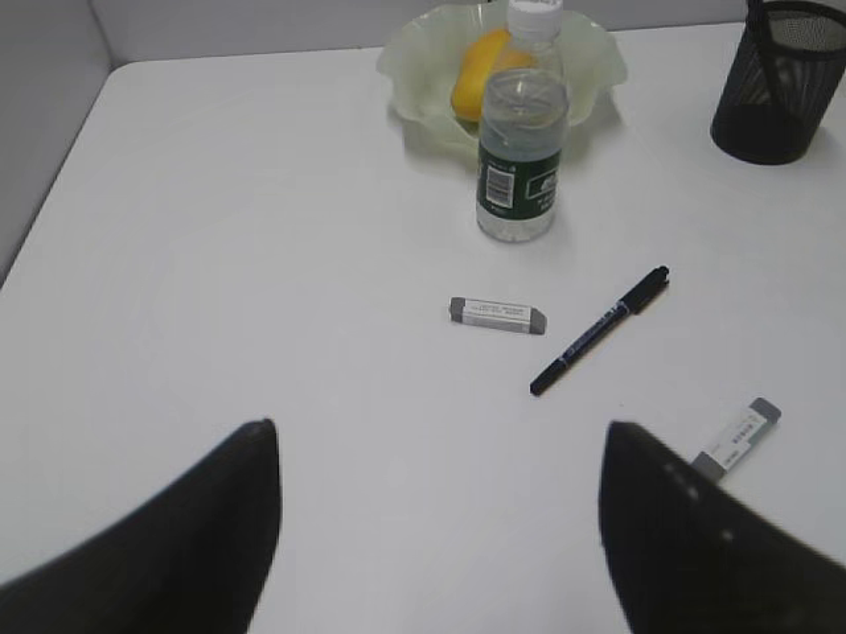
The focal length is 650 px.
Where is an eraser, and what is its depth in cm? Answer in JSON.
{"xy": [516, 317], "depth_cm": 43.4}
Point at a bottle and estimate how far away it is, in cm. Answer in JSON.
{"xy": [524, 106], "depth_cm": 40.9}
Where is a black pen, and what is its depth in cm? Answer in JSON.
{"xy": [636, 300], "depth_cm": 44.1}
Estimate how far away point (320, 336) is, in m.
0.443
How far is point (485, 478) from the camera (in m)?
0.371
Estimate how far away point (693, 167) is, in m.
0.541
